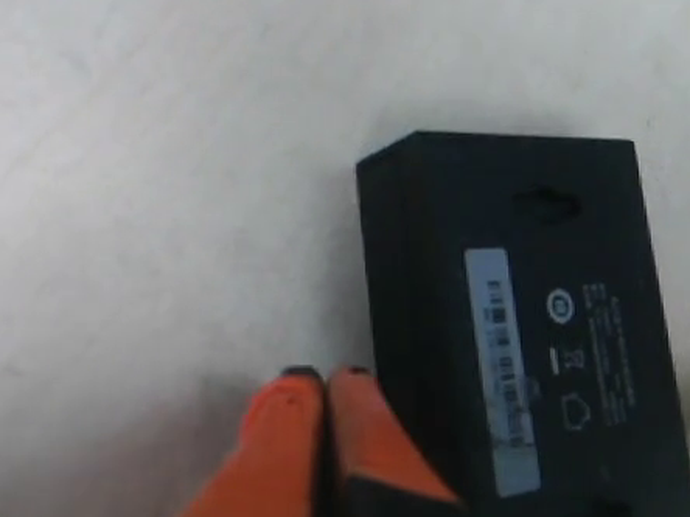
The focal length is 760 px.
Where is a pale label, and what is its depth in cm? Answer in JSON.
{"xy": [504, 370], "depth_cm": 11.9}
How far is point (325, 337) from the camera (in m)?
0.13
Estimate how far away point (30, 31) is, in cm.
12.1
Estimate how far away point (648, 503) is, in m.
0.13
